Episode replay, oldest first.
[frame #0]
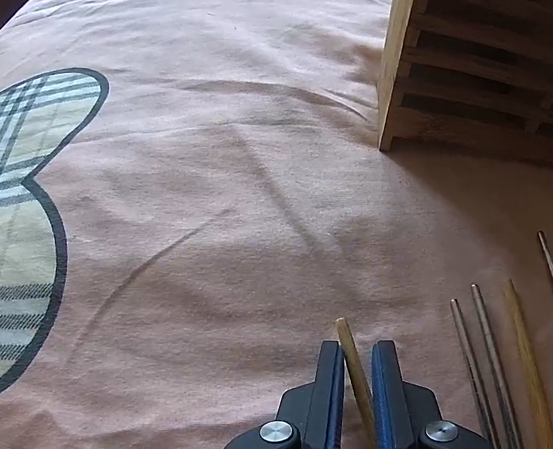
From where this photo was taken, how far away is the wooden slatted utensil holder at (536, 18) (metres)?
roughly 0.120 m

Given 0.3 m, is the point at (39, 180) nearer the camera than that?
yes

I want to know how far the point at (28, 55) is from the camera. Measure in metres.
roughly 0.271 m

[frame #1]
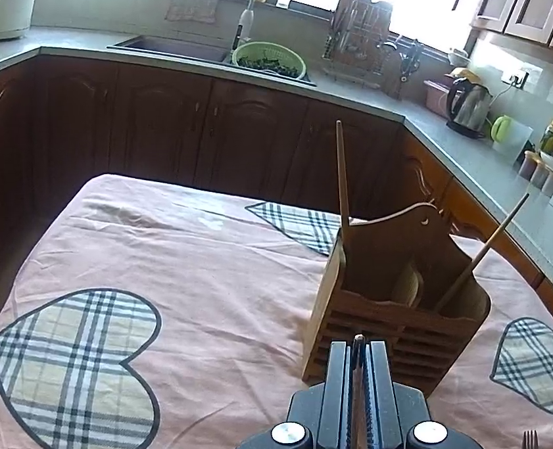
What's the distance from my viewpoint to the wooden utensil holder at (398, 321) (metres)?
roughly 0.362 m

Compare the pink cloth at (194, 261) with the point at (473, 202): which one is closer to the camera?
the pink cloth at (194, 261)

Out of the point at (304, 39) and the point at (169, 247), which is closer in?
the point at (169, 247)

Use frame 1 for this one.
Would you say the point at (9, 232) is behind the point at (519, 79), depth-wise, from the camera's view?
no

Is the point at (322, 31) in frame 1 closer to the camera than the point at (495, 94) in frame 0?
no

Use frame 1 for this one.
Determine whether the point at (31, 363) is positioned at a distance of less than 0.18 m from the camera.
no

